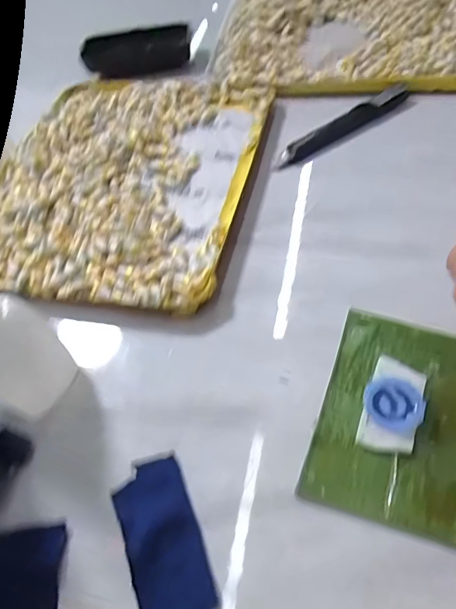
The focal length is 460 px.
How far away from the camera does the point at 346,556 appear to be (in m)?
0.193

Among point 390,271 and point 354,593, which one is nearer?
point 354,593

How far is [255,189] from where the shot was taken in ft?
1.118

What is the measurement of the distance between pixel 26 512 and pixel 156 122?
0.300 metres

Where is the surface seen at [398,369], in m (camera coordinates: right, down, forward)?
(0.086, 0.033, 0.230)

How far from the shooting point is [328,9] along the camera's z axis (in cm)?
46.9

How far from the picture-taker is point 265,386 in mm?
243

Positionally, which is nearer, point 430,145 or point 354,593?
point 354,593

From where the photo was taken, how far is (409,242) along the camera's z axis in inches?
11.47

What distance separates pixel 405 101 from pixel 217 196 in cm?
18.2

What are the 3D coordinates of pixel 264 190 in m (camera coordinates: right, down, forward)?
(0.027, -0.084, 0.339)

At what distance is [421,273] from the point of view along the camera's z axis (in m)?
0.276

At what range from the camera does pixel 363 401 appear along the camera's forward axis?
22.4 centimetres

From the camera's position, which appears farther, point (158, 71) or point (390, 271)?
point (158, 71)

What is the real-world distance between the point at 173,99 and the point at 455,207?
0.249 meters

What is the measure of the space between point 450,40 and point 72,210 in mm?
362

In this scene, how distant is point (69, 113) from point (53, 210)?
127mm

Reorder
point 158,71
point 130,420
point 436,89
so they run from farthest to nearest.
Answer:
point 158,71
point 436,89
point 130,420

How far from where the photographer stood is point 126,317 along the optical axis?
0.278 meters

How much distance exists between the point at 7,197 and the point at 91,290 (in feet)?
0.387

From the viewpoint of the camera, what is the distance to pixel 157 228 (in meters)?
0.312

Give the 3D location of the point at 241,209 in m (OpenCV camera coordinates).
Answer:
(0.009, -0.068, 0.327)

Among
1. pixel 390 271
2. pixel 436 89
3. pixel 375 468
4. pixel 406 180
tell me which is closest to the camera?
pixel 375 468
